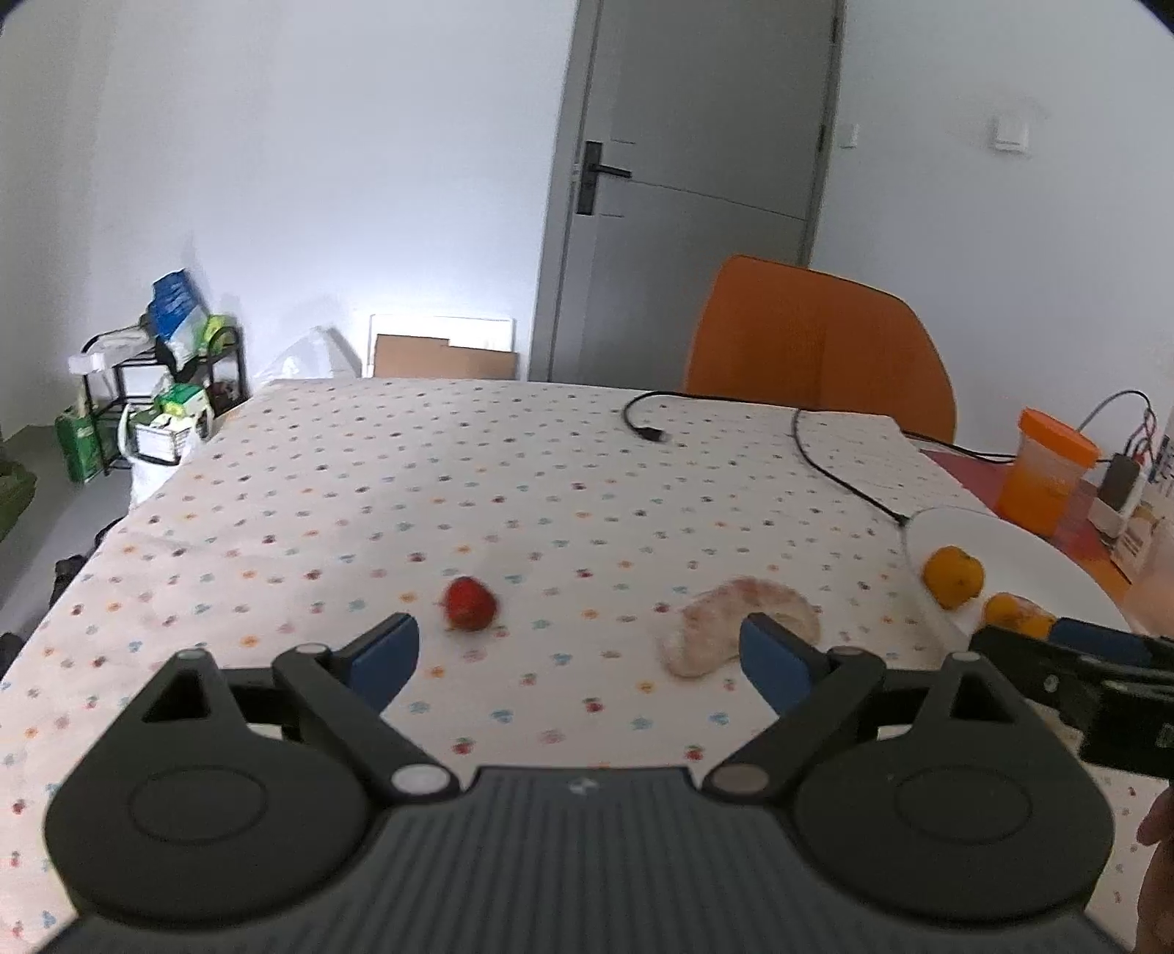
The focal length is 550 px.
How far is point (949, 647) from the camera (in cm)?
22.8
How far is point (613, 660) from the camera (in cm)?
23.6
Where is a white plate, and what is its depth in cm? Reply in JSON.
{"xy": [1021, 564], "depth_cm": 30.9}
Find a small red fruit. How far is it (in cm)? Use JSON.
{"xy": [470, 607], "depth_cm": 23.0}
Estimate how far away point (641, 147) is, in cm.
140.2
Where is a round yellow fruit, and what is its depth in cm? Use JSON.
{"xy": [952, 574], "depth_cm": 27.0}
